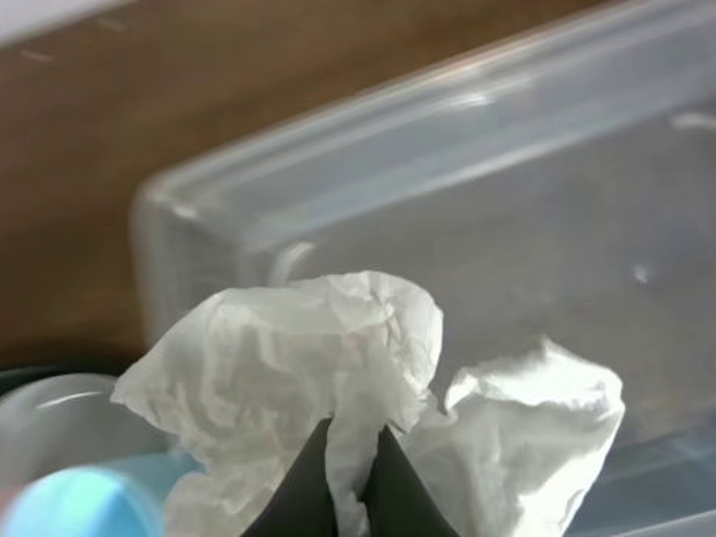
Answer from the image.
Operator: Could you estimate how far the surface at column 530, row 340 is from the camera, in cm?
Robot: Around 28.1 cm
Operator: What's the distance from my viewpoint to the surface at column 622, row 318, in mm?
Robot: Around 276 mm
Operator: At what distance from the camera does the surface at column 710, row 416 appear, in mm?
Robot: Around 259 mm
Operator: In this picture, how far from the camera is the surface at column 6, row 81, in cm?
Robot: Around 38.5 cm
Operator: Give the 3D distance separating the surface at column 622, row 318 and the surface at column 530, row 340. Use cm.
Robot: Around 5.3 cm
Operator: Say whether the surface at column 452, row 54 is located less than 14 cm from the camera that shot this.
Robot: No
